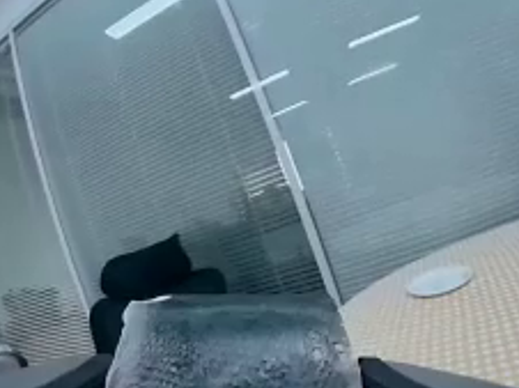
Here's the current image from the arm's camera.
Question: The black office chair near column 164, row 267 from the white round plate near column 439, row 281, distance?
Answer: 79.8 centimetres

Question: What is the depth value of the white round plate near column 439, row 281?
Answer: 70.8 centimetres

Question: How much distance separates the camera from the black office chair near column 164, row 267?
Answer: 110.1 centimetres

